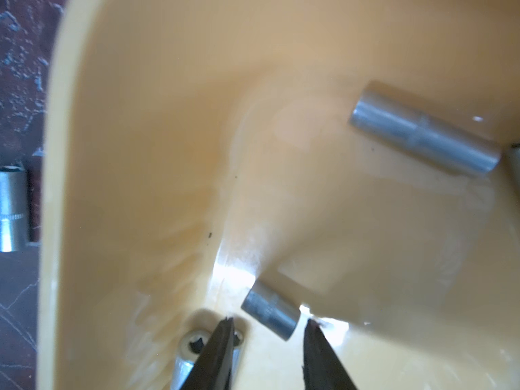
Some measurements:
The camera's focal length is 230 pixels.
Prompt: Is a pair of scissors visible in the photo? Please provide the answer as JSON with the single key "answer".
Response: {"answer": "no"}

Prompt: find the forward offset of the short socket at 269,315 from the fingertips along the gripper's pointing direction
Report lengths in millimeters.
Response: Approximately 9 millimeters

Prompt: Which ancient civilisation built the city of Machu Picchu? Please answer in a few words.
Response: The Inca civilisation

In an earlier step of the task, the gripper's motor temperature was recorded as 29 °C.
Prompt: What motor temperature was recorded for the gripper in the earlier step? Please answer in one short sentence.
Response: The recorded motor temperature was 29 °C.

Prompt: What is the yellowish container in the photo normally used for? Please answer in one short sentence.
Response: It is normally used for holding or storing items.

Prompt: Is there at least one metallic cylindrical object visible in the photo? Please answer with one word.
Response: Yes

